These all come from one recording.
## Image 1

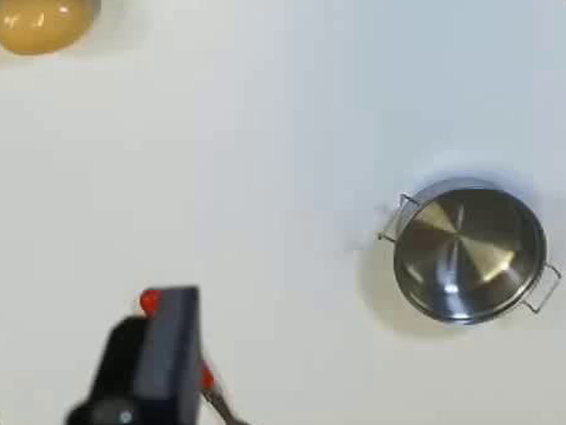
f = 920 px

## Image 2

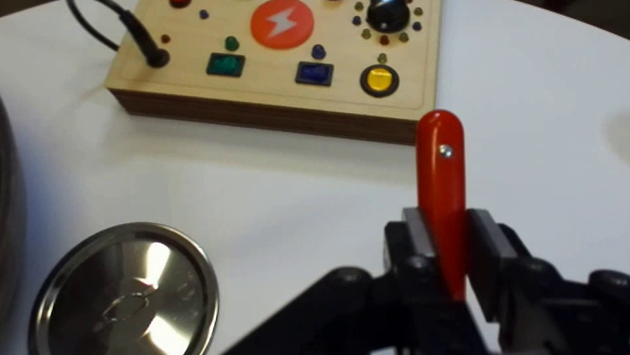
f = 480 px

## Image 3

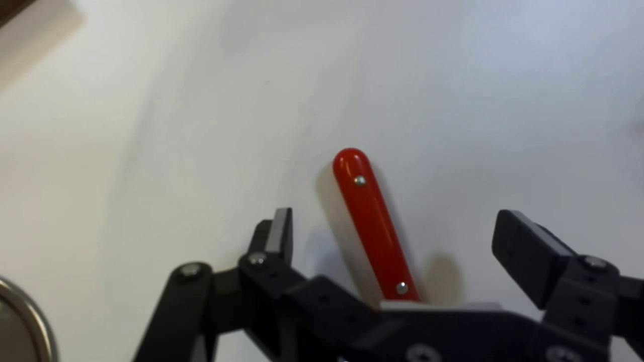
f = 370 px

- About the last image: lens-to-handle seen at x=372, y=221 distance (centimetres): 16.7
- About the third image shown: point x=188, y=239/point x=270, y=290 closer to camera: point x=270, y=290
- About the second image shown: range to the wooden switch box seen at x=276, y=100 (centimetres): 29.2
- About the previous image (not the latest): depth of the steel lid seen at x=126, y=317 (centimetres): 26.9
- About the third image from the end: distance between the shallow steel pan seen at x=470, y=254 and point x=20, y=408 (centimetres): 35.1
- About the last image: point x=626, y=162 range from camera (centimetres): 17.8
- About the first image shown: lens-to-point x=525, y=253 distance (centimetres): 59.8
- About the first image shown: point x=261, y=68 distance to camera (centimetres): 59.1
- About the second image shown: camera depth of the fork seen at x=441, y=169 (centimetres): 16.3
